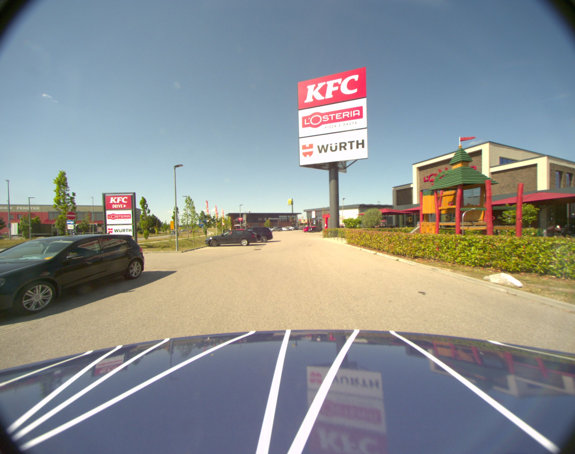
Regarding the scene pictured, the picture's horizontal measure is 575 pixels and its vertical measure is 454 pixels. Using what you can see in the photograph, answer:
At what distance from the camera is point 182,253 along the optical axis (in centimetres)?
1346

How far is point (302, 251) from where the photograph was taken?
532 inches

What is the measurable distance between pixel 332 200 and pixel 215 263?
18887 mm

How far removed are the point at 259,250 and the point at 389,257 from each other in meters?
8.80

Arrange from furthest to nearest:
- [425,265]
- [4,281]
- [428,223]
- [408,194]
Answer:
[408,194] > [428,223] > [425,265] > [4,281]

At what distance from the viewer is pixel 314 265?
8692 millimetres

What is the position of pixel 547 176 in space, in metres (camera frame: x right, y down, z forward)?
(22.11, -4.47, 17.23)

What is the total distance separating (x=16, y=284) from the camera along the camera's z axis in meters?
3.70

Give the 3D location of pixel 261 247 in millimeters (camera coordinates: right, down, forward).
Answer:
(-2261, 1565, 17079)

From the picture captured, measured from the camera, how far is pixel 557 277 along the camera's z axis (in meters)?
5.02

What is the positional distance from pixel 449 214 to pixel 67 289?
15551mm

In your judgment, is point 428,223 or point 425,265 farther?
point 428,223

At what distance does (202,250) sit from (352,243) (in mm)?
11575

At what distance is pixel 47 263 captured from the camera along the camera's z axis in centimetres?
444

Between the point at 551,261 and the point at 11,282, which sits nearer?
the point at 11,282

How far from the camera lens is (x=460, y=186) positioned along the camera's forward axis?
29.1 feet

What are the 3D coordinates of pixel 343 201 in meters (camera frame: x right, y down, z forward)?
(9.32, -4.79, 34.56)

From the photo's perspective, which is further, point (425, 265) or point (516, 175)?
point (516, 175)

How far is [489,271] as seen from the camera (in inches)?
248

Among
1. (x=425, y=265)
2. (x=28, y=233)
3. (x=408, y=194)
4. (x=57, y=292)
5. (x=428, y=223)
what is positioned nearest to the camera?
(x=57, y=292)

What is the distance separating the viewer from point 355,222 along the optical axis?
22926mm

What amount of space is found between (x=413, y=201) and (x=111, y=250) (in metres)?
32.1

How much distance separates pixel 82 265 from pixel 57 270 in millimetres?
496
